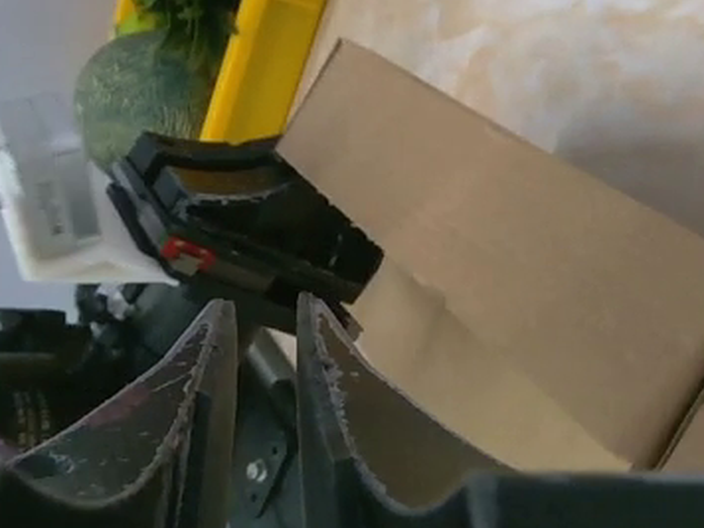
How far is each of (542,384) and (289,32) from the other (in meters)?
0.37

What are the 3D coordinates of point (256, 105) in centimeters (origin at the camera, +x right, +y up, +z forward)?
(-6.5, 10.6, 51.0)

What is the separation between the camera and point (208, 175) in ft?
0.91

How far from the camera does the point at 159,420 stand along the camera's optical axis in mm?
88

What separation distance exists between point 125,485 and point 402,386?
1.198 ft

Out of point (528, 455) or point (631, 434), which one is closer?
point (631, 434)

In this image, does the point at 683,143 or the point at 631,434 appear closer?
the point at 631,434

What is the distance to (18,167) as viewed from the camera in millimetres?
230

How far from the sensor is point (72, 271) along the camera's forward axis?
257 millimetres

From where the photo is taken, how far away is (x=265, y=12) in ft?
1.56

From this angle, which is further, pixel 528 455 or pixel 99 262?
pixel 528 455

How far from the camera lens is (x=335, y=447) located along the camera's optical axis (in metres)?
0.08

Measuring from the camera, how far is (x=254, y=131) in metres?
0.52

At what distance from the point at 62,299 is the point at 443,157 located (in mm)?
645

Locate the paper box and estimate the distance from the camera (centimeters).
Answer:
(544, 281), 19.3 centimeters

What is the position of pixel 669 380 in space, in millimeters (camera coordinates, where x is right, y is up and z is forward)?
(65, -24, 168)

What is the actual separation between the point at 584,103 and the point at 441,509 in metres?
0.33

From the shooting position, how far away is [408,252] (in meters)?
0.23
